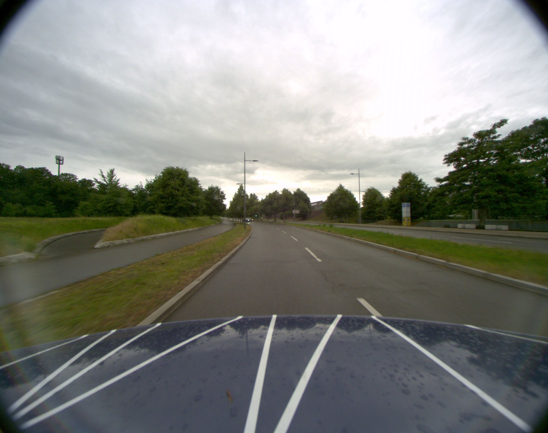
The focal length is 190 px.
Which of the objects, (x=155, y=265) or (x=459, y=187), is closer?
(x=155, y=265)

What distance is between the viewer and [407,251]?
303 inches

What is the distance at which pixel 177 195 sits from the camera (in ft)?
77.1

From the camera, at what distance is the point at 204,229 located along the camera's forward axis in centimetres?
2416

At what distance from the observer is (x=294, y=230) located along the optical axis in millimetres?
21866

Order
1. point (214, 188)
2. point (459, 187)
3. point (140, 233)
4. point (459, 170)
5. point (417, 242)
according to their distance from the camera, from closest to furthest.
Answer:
point (417, 242) → point (140, 233) → point (459, 187) → point (459, 170) → point (214, 188)

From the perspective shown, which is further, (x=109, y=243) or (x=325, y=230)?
(x=325, y=230)

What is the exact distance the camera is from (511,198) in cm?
1767

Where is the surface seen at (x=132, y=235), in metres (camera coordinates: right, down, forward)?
(-8.62, 1.04, 11.65)

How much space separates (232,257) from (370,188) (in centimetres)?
4722

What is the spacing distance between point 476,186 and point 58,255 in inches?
1274

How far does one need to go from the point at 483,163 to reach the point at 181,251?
31761mm

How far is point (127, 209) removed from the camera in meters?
30.7

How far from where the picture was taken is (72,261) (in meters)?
6.88

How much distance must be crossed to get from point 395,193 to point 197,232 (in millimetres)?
33041

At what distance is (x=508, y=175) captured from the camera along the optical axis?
1798cm

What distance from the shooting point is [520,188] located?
18317mm

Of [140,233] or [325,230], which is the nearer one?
[140,233]

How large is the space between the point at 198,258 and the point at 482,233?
1941cm

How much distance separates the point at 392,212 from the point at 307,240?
27005 mm

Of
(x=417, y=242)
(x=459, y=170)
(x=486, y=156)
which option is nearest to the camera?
(x=417, y=242)

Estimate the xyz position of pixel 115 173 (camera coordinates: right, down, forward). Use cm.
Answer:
(-3163, -888, 3824)

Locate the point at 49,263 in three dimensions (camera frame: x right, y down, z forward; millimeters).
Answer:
(-7694, 1533, 6552)
